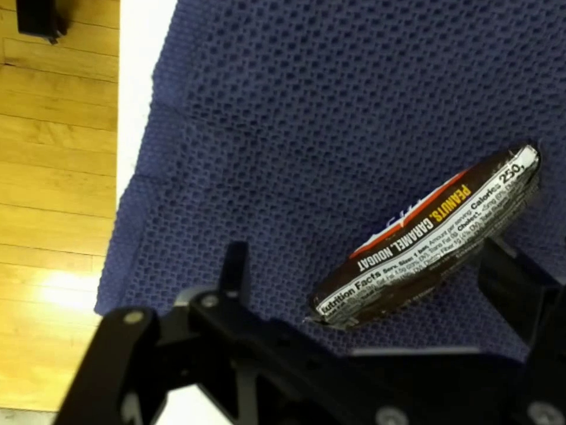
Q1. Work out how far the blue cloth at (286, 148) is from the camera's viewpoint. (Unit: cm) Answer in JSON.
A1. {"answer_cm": 18.9}

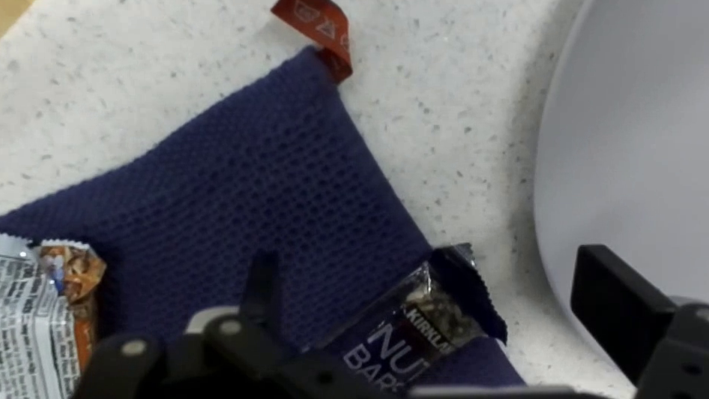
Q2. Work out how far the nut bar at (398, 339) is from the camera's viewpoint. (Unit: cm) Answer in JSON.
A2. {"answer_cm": 21.2}

